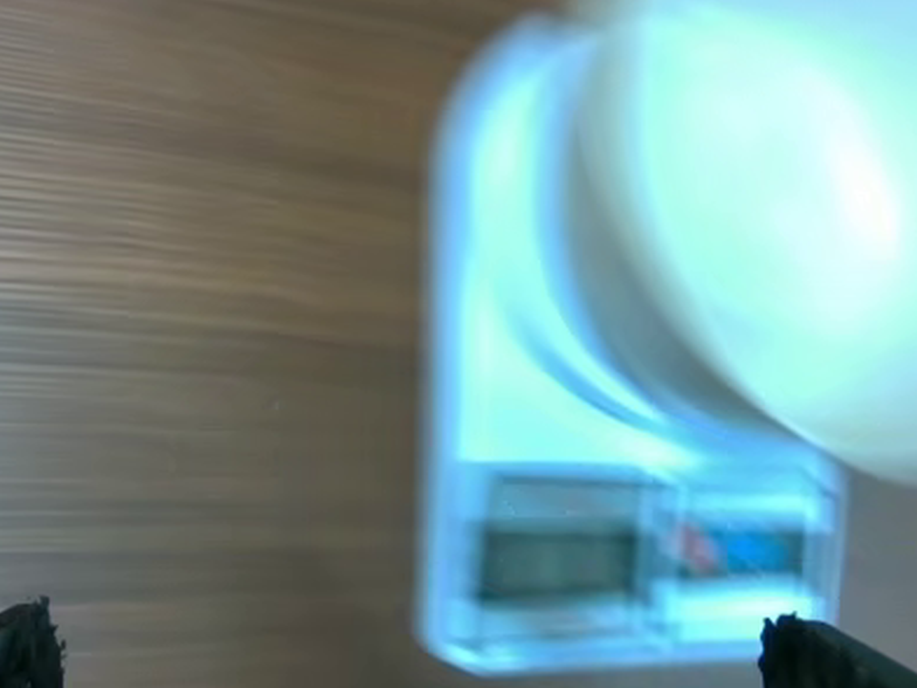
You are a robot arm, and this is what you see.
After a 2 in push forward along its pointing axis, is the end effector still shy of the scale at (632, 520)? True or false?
true
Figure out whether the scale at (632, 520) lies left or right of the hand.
I'd say right.
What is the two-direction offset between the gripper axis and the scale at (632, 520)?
It's 2.6 in right and 3.0 in down.
